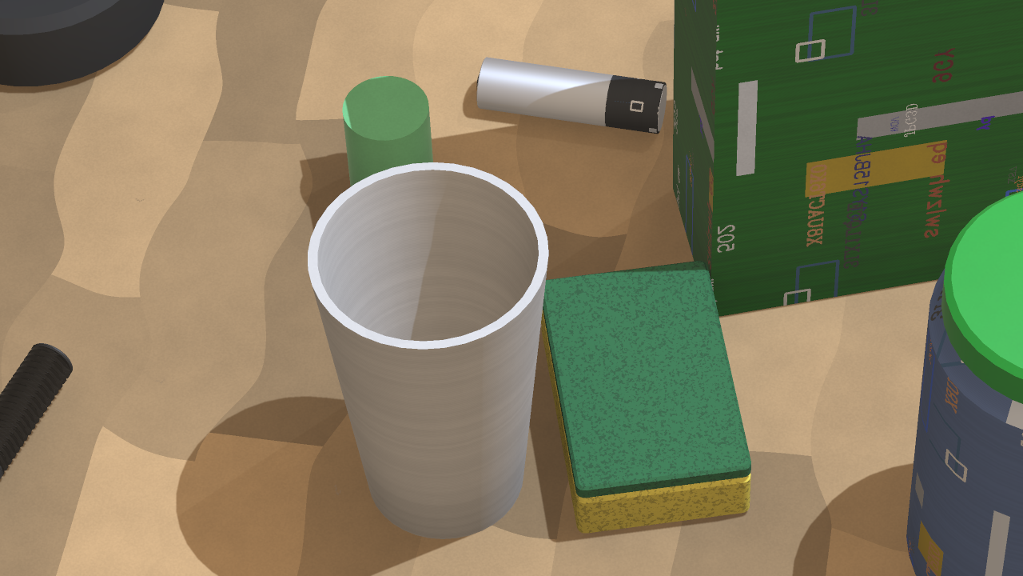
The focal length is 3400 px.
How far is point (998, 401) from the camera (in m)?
0.971
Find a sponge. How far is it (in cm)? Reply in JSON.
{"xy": [644, 398], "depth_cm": 109.2}
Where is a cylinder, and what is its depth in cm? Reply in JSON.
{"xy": [386, 126], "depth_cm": 114.8}
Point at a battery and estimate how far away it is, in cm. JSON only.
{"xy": [571, 95], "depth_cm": 118.9}
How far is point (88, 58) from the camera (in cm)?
121.3
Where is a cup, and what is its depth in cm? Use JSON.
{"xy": [434, 286], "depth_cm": 107.7}
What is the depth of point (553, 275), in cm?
115.9
